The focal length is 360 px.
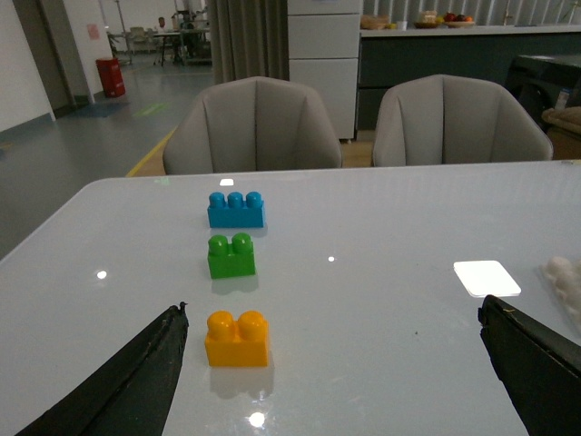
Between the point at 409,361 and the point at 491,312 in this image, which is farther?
the point at 409,361

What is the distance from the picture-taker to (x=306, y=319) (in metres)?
0.45

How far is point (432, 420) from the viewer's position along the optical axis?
1.096ft

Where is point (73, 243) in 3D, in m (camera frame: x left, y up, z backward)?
(0.377, -0.036, -0.627)

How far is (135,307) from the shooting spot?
0.48 metres

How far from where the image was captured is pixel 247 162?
1.08m

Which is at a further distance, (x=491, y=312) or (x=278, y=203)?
(x=278, y=203)

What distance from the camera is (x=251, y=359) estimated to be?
0.38 m

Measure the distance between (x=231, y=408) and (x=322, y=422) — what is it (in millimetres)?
89

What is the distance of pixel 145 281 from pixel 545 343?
52.4cm

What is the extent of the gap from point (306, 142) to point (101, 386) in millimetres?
948

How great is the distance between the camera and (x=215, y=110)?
3.418 ft

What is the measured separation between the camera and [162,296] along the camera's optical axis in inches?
19.53

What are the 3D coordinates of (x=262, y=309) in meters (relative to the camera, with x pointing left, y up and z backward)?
(0.035, -0.110, -0.466)

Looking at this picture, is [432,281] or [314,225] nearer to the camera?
[432,281]

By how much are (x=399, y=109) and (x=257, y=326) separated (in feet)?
2.67

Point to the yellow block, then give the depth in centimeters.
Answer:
(237, 339), 37.3 centimeters

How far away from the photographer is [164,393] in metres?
0.09
